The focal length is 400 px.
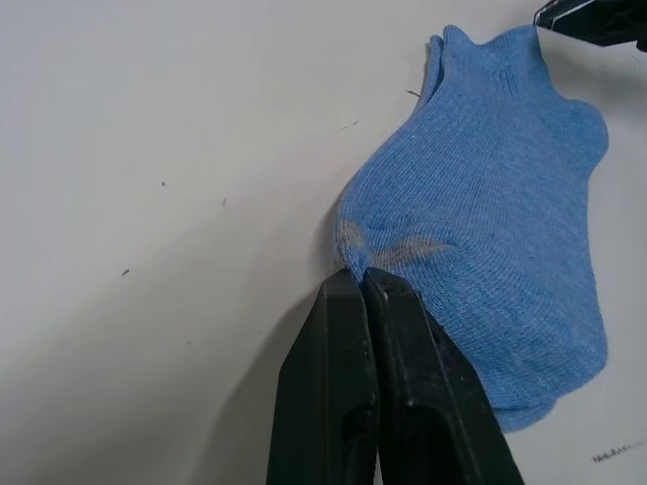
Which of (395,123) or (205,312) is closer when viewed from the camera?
(205,312)

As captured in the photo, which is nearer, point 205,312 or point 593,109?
point 205,312

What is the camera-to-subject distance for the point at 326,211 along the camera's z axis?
4.72 inches

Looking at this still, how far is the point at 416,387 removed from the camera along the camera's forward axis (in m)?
0.059

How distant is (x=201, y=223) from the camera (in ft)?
0.358

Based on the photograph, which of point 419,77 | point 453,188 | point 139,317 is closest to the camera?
point 139,317

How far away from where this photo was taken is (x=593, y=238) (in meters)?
0.153

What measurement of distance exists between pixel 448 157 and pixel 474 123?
3.0 cm

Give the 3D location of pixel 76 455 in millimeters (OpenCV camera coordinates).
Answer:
(-46, 41, 75)

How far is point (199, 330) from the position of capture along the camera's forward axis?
3.68 inches

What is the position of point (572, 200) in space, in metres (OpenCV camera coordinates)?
(0.097, -0.015, 0.155)

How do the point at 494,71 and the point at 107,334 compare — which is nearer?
the point at 107,334

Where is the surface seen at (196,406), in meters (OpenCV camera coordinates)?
(-0.027, 0.036, 0.085)

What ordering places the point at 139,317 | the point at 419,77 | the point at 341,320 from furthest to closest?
the point at 419,77 > the point at 139,317 > the point at 341,320

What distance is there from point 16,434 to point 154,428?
0.024 m

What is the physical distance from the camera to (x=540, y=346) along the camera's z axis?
104 mm

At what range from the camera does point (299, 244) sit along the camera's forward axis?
112 mm

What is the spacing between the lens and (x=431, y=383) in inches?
2.36

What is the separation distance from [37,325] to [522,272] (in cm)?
12.3

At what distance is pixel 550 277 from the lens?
12.2cm

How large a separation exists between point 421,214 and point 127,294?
82 millimetres

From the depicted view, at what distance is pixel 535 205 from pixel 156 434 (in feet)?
0.450

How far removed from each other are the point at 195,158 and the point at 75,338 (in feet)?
0.196
